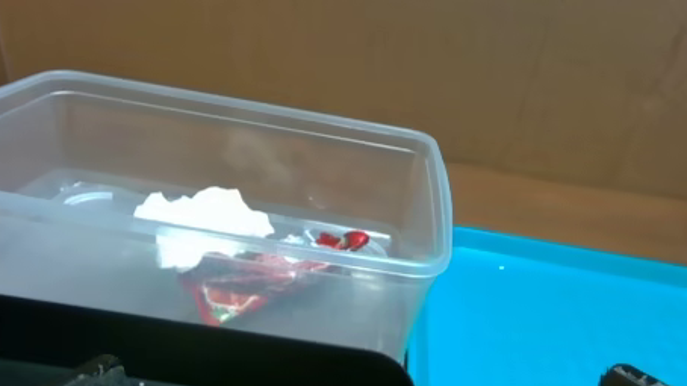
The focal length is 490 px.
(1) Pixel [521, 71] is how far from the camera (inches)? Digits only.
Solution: 22.1
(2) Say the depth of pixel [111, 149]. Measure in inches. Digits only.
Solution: 16.8
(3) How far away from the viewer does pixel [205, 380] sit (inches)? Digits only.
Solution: 10.8
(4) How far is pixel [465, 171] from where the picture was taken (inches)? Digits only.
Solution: 23.4
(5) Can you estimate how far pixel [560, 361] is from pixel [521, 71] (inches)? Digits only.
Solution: 13.7
